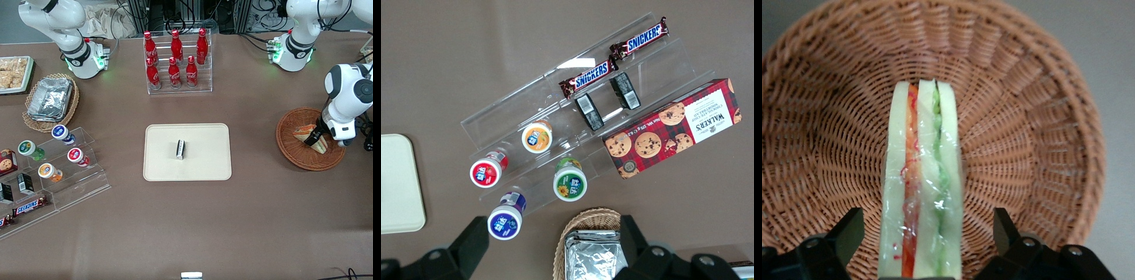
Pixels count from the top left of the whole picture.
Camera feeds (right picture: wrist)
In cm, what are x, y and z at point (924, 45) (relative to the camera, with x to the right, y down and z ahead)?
(-2.2, -8.1, 18.8)

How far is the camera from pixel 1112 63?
210mm

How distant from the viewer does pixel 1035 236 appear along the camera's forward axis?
0.114m

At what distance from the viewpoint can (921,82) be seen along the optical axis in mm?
180

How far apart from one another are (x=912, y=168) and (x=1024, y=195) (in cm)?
12.8

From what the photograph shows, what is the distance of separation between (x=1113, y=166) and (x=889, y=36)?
244mm

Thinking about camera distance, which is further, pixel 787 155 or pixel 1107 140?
pixel 1107 140

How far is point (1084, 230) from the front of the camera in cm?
18.3

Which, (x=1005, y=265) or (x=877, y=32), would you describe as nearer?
(x=1005, y=265)

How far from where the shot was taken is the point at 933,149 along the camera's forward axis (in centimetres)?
15.2

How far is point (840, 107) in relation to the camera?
0.684 feet

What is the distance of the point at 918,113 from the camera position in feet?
0.539

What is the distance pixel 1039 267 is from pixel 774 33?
0.276m

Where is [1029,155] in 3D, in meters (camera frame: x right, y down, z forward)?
(0.075, 0.012, 0.213)

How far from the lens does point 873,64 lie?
19.7 centimetres

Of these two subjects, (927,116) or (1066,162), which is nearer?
(927,116)

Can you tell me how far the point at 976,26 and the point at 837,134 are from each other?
0.511ft
